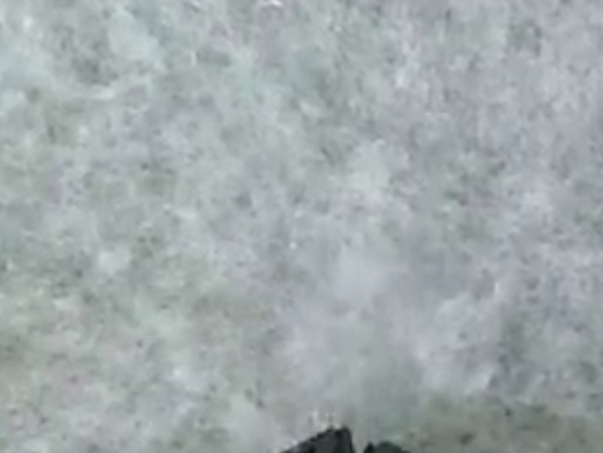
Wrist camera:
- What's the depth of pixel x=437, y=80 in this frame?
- about 0.137 m
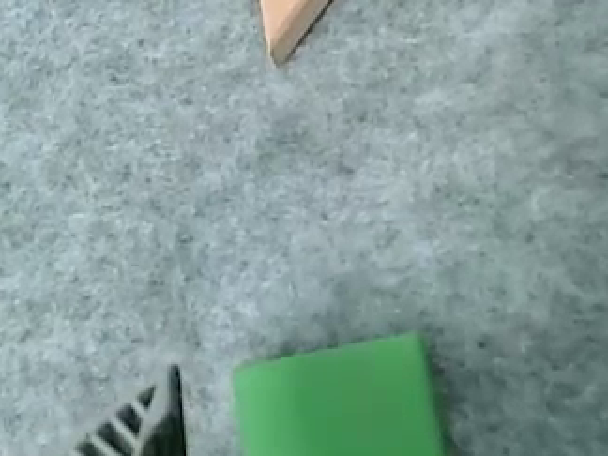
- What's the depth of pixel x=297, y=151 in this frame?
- about 0.174 m
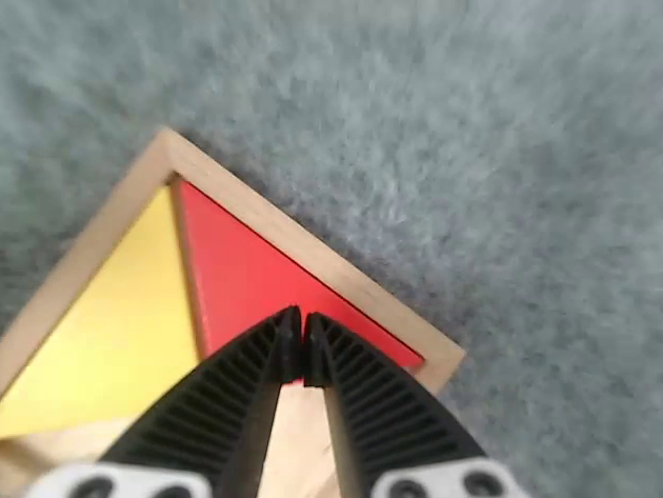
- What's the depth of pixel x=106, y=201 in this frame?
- about 0.153 m
